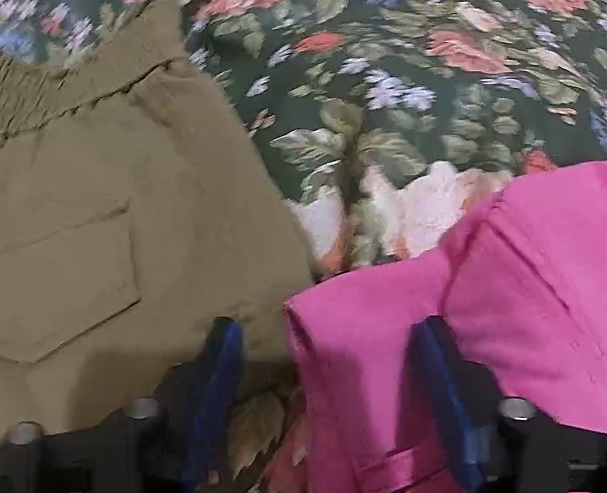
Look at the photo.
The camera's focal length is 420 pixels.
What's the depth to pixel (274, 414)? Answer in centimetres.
11.8 centimetres
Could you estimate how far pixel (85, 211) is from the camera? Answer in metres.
0.158 metres
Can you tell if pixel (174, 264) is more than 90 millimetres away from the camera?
yes
